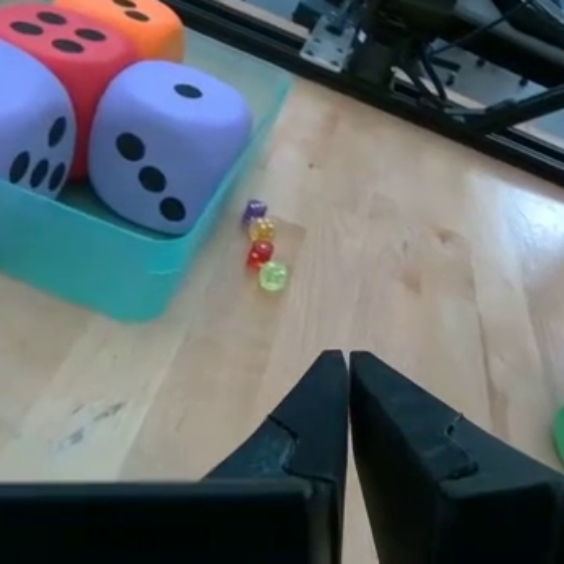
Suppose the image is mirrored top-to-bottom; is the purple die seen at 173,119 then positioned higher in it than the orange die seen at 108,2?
Yes
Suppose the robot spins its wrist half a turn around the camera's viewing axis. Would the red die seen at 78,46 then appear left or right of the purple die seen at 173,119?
Right
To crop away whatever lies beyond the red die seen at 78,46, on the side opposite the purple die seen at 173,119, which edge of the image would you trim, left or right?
Left
